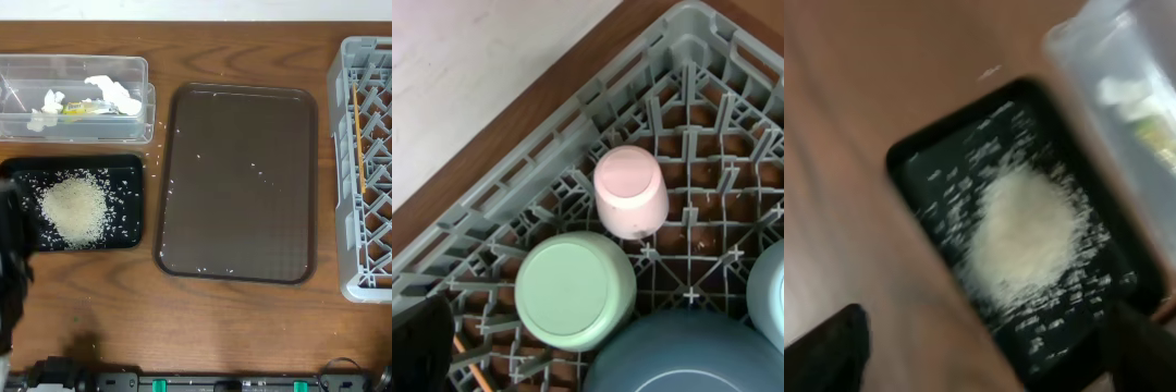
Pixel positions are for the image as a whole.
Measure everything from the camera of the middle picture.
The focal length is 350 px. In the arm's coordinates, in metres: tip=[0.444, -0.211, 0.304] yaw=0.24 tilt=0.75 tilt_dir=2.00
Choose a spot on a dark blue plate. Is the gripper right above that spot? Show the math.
Dark blue plate: at (694, 354)
Spot straight below the gripper: (666, 310)
Error right in the picture ~ 0.022 m
Error up in the picture ~ -0.032 m
Picture right, in the arm's axes = (cos(yaw), sin(yaw)) = (cos(0.24), sin(0.24)) = (0.971, 0.238)
Picture up, in the arm's axes = (-sin(yaw), cos(yaw)) = (-0.238, 0.971)
Move = error right * picture right + error up * picture up = 0.022 * (0.971, 0.238) + (-0.032) * (-0.238, 0.971) = (0.029, -0.026) m
New position = tip + move = (0.444, -0.211) + (0.029, -0.026) = (0.473, -0.237) m
Length of the move = sqrt(0.029**2 + (-0.026)**2) = 0.039 m
Lined up (within 0.02 m)? 0.039 >= 0.02, so no
